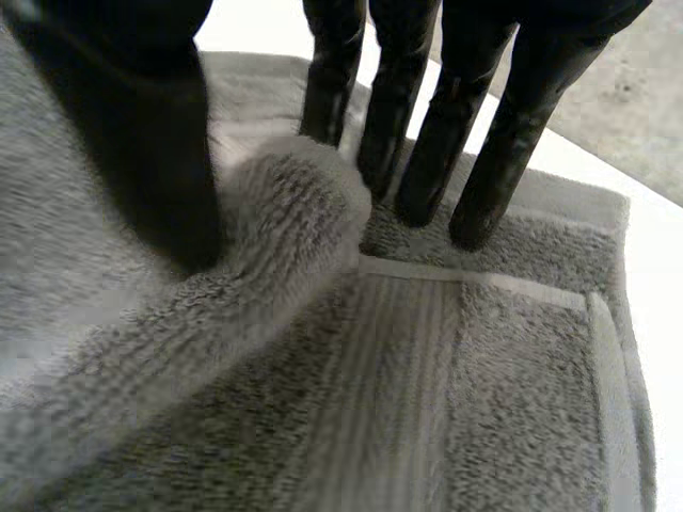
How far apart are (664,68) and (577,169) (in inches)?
5.19

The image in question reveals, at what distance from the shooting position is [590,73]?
48.7 centimetres

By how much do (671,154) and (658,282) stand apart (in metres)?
0.209

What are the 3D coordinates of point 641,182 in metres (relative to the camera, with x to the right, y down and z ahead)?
(0.362, -0.083, 0.495)

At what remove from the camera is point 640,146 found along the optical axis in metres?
0.483

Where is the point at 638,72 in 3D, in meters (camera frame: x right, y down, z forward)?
(0.333, -0.200, 0.461)

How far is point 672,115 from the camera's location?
1.497 ft

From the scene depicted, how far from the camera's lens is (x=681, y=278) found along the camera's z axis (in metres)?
0.365

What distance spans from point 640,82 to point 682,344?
316 mm

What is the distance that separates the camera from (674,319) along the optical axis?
1.045ft

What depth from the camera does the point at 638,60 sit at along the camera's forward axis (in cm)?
45.7

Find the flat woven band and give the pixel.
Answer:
[384, 373]

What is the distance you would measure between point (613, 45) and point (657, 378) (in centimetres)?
38.4

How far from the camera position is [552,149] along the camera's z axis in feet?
1.611

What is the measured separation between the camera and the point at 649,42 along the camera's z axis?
1.468 ft
